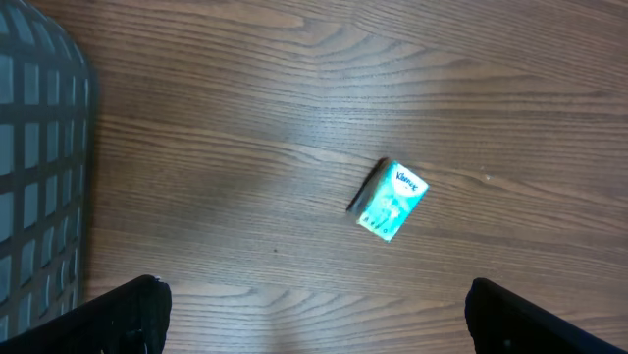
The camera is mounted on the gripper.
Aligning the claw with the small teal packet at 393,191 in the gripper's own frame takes 80 mm right and 82 mm down.
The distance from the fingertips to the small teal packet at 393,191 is 243 mm.
